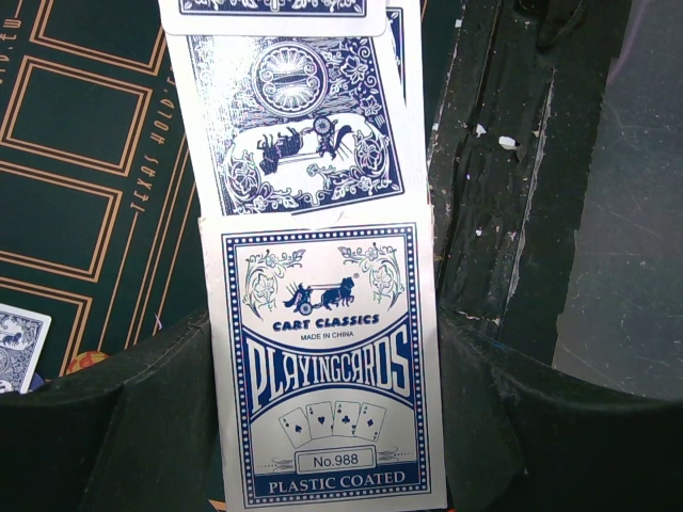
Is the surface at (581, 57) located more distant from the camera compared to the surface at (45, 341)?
Yes
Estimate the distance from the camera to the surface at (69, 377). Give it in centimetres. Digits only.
7.8
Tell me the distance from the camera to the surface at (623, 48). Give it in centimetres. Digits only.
41.2
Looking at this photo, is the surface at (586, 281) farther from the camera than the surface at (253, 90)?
Yes
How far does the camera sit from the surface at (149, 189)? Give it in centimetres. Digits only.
35.2
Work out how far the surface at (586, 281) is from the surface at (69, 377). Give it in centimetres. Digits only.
42.7
